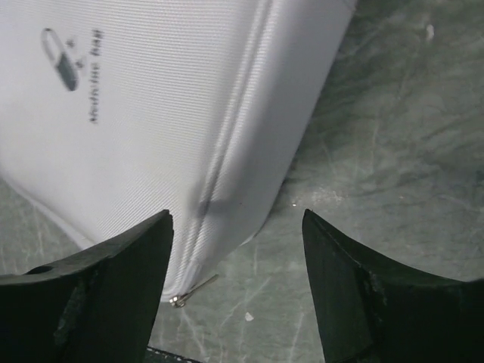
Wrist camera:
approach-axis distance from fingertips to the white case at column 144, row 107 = 4 cm.
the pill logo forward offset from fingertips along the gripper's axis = 8 cm.
